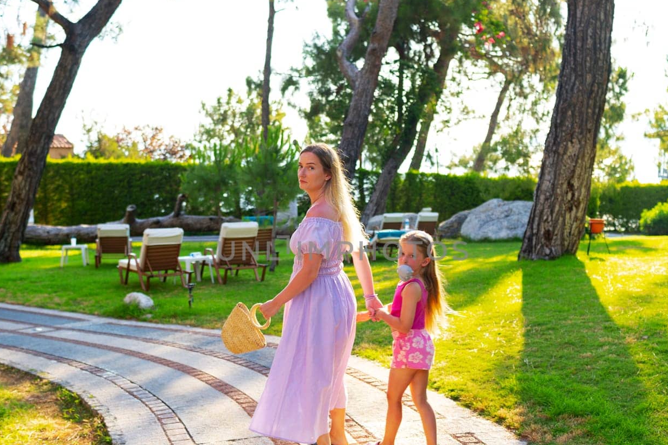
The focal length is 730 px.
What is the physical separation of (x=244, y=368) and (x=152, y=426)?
1591 mm

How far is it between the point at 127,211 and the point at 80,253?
3.89 metres

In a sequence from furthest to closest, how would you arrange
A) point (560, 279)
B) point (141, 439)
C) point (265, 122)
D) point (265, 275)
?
point (265, 122)
point (265, 275)
point (560, 279)
point (141, 439)

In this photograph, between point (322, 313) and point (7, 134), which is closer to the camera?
point (322, 313)

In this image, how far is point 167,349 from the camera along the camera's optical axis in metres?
7.19

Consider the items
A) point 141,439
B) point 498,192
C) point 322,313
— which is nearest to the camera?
point 322,313

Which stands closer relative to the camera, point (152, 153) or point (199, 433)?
point (199, 433)

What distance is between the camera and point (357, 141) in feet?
53.7

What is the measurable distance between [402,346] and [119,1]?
14507 millimetres

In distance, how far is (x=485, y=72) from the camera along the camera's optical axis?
1033 inches

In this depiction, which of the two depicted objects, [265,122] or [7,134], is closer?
[265,122]

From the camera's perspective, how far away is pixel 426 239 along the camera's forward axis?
394cm

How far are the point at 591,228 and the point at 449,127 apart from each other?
17.7m

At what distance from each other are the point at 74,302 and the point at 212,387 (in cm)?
601

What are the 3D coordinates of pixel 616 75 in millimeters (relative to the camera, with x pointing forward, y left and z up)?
(26858, -10351, 5373)

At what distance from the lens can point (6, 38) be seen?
16.3 m

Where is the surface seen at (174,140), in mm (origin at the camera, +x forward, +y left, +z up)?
(48670, 10580, 5396)

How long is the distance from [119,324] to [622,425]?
20.9 ft

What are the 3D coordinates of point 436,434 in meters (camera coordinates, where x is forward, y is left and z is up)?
(4.21, -0.60, -1.24)

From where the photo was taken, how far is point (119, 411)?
197 inches

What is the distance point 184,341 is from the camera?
7668 mm

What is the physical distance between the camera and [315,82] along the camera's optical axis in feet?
80.9

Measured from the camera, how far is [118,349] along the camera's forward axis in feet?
23.8
